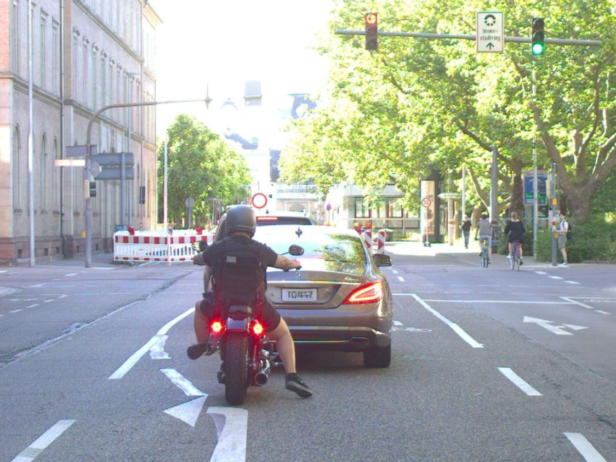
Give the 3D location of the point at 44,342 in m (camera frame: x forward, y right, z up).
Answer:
(23.75, -3.33, -1.40)

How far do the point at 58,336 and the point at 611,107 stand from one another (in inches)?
1788

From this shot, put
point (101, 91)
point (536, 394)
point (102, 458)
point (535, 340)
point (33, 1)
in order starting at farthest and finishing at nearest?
point (101, 91), point (33, 1), point (535, 340), point (536, 394), point (102, 458)

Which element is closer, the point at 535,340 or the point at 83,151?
the point at 535,340

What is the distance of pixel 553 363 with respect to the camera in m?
20.0

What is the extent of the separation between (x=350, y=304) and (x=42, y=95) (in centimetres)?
4549

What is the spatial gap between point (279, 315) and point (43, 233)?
47817mm

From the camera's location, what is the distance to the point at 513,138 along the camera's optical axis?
3122 inches

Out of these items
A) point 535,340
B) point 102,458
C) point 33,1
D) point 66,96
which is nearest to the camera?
point 102,458

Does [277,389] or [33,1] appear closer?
[277,389]

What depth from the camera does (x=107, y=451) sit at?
1230cm

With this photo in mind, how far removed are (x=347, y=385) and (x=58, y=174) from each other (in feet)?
162

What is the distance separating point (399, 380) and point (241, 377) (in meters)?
2.71

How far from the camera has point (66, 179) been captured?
67.5m

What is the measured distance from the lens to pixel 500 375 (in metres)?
18.6

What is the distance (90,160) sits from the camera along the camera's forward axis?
205ft

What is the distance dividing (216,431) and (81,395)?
3268 millimetres

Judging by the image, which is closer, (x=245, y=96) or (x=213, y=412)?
(x=213, y=412)

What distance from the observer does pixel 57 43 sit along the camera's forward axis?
6556cm

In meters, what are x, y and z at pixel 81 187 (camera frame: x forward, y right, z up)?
(71.30, -8.57, 1.65)

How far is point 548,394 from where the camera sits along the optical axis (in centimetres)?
1651

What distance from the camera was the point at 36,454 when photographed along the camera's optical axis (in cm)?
1223

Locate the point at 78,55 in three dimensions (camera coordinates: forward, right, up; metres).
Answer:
(70.73, -8.63, 6.56)
